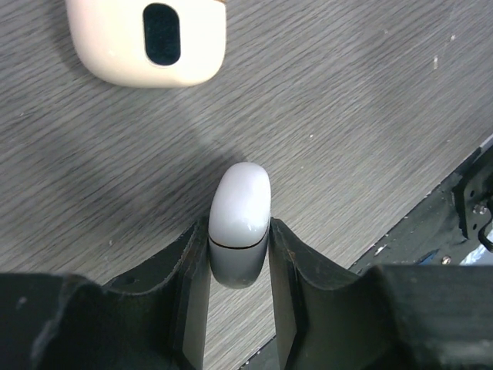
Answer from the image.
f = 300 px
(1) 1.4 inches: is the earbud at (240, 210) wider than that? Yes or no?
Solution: no
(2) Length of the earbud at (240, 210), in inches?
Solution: approximately 2.1 inches
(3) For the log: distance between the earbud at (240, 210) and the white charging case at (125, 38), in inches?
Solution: approximately 2.8 inches
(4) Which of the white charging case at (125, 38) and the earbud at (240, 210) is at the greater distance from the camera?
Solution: the earbud
